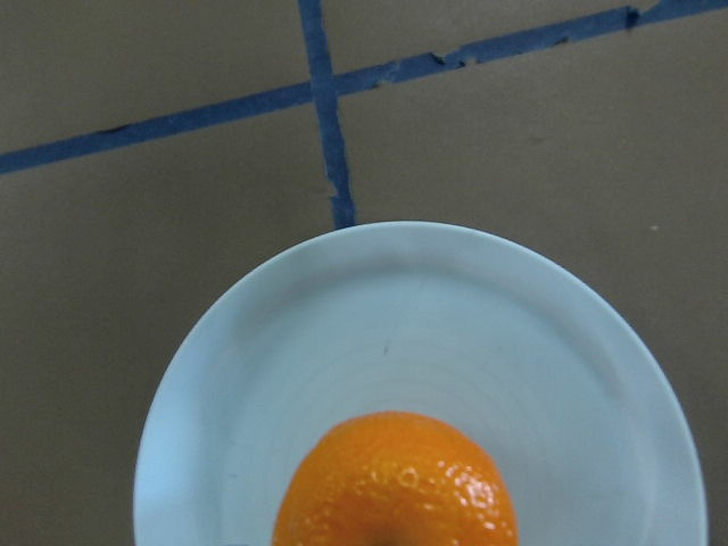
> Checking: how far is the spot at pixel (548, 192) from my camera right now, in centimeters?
20 centimeters.
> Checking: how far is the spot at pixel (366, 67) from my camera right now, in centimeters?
22 centimeters.
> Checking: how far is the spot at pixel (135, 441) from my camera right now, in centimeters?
21 centimeters.
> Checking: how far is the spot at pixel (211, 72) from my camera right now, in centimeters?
23 centimeters.
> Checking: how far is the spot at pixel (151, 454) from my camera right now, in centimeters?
19 centimeters.
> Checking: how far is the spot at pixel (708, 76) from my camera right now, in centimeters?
20 centimeters.
